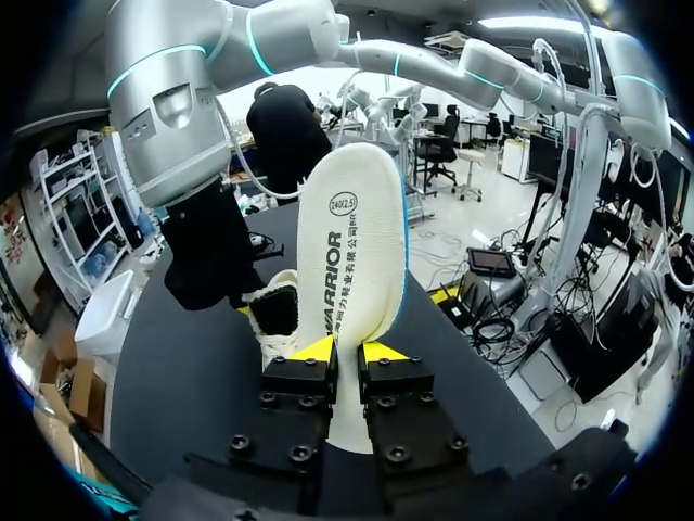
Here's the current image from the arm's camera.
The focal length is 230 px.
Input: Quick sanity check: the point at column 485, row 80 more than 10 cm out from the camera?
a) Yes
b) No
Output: a
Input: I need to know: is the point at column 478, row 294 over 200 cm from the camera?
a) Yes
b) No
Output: b
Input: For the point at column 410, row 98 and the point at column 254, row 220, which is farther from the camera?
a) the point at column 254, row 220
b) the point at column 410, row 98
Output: b
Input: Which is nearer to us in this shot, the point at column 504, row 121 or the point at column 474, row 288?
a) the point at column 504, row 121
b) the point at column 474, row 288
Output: b
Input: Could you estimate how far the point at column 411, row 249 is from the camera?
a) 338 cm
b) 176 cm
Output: b
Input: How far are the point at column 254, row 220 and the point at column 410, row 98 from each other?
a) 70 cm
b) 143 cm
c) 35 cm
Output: b
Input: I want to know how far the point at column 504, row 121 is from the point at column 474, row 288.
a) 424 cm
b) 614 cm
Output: b
